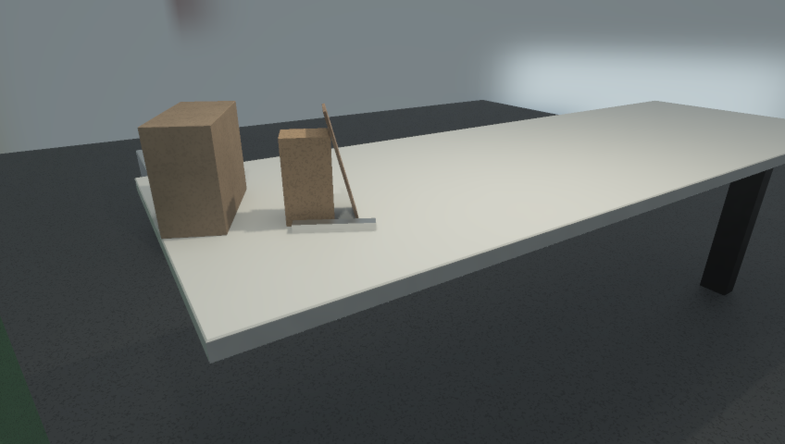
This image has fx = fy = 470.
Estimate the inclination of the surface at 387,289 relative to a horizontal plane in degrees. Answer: About 89°
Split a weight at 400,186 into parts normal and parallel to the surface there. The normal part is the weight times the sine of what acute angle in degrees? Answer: About 90°
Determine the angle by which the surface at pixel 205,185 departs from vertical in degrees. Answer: About 0°
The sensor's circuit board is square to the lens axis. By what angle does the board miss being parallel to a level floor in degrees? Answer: About 67°
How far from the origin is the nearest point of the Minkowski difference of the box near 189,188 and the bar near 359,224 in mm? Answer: About 96 millimetres
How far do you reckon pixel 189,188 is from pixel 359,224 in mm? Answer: About 248 millimetres
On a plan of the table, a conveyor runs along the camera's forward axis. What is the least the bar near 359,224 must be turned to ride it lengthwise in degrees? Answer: About 86°
